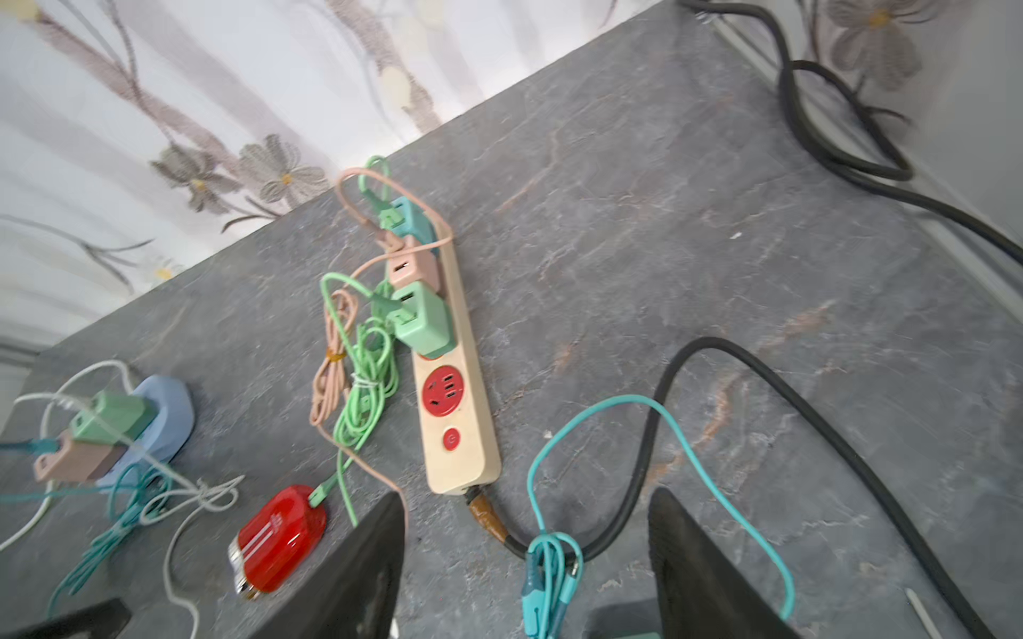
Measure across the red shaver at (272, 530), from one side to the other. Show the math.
True size ≈ 5.2 cm
Edges: (256, 514), (303, 560)
Size in the image = √((303 − 256)² + (560 − 514)²) = 66 px
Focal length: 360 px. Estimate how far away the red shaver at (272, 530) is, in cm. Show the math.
Distance = focal length × true size ÷ size in the image = 360 × 5.2 ÷ 66 = 28.4 cm
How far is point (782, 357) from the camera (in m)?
0.233
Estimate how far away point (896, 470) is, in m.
0.193
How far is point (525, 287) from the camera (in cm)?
32.6
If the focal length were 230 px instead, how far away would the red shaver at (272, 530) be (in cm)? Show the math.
Distance = focal length × true size ÷ size in the image = 230 × 5.2 ÷ 66 = 18.1 cm
